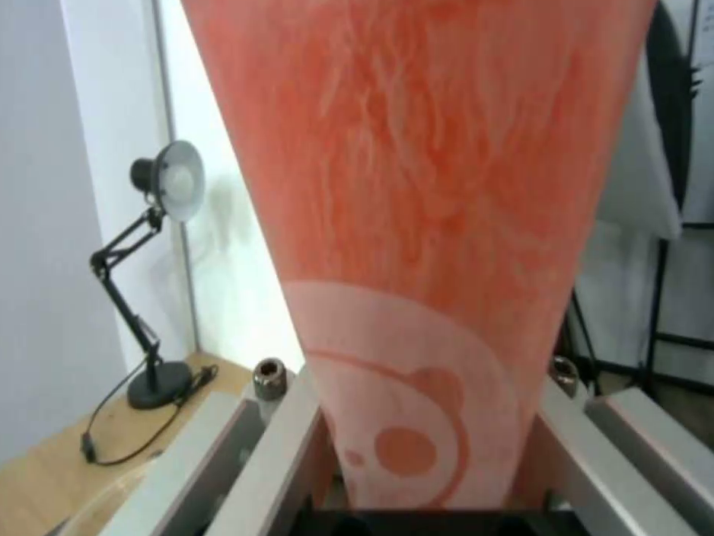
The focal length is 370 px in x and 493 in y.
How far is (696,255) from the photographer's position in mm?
1948

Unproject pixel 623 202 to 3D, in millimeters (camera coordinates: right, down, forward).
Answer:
(999, -185, 1356)

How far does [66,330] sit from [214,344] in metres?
0.499

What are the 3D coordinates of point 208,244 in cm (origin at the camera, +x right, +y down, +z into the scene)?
(-39.0, -4.7, 96.1)

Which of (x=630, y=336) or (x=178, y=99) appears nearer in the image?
(x=178, y=99)

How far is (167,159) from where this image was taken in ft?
2.314

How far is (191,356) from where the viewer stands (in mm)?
1034

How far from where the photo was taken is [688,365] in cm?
211.1

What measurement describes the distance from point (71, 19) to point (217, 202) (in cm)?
60.8

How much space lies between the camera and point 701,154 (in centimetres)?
178.8

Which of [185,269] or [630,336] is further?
[630,336]

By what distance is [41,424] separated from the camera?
1.081 m

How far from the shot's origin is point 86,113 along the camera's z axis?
1.079 meters

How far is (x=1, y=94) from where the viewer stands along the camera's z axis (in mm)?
930

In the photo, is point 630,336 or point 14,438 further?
point 630,336

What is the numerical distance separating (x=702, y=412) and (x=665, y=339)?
1.077ft

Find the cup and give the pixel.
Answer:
(423, 260)

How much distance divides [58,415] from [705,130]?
111.04 inches
